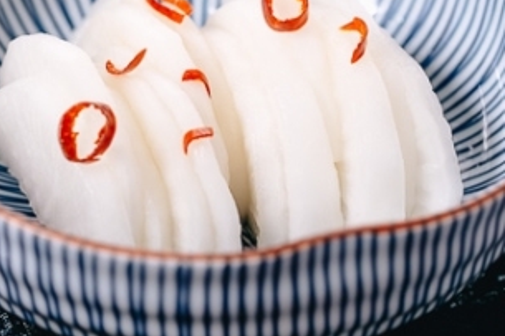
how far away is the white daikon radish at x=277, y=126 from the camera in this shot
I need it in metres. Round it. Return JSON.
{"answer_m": 0.34}

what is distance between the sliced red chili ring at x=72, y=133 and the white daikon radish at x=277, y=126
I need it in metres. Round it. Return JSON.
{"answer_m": 0.04}

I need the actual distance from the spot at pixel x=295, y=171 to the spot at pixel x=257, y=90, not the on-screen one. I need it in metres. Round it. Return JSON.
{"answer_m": 0.02}

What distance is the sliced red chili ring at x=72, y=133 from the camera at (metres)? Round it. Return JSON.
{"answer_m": 0.33}

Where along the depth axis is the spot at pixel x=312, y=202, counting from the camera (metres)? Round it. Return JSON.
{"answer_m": 0.33}

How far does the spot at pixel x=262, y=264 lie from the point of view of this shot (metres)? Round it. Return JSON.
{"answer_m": 0.29}

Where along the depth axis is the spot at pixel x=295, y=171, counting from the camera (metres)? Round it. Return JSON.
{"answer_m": 0.33}

